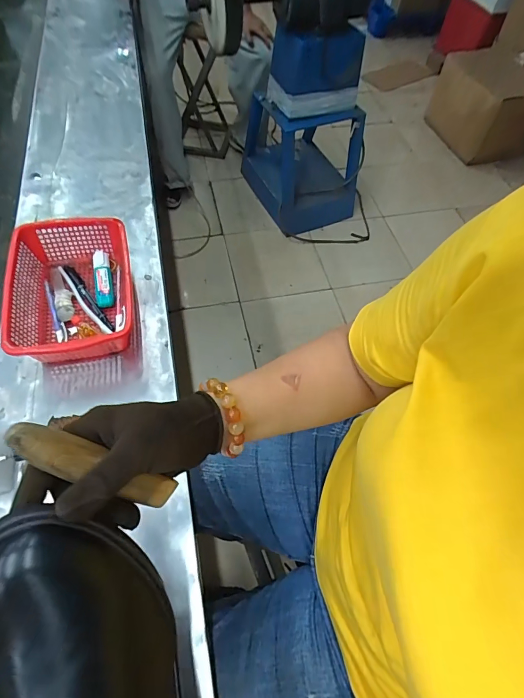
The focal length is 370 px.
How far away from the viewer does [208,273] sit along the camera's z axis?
5.344 ft

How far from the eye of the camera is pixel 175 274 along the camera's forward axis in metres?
1.593

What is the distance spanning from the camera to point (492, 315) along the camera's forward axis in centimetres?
20.0

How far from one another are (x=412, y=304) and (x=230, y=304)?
1.311 metres

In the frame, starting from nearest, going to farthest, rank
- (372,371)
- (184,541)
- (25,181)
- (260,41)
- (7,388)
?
(372,371)
(184,541)
(7,388)
(25,181)
(260,41)

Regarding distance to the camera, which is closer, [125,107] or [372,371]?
[372,371]

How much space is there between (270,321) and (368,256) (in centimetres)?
60.2

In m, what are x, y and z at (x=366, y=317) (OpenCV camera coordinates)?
(0.094, -0.029, 0.336)

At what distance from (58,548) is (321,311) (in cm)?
143.3

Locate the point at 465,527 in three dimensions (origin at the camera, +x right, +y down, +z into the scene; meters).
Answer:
(0.113, 0.099, 0.207)

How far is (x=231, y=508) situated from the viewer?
477mm

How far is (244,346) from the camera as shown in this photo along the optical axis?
1448 mm

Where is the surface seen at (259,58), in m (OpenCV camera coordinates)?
(-0.008, -1.137, 1.459)

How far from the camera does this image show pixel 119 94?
0.869m

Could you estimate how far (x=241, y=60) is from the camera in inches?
57.23

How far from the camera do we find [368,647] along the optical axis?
1.089 ft

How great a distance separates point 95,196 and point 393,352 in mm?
624

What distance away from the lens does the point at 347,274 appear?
1648mm

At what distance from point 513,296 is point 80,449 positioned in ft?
0.858

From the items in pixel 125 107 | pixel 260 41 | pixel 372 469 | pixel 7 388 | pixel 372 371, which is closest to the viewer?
pixel 372 469

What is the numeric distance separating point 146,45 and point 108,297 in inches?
56.59

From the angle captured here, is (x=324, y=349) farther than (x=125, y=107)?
No

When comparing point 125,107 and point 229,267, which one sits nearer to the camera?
point 125,107
